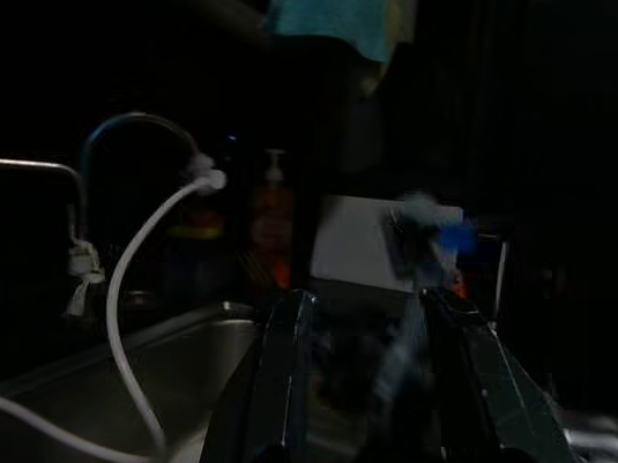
greater camera distance (the point at [123, 356], the point at [372, 140]) = the point at [372, 140]
range to the point at [80, 434] = 54.8 centimeters
deeper of the point at [541, 5] and the point at [499, 413] = the point at [541, 5]
estimated depth of the point at [492, 16] = 86.8 centimeters
sensor-to-point at [347, 261] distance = 96.4 centimeters
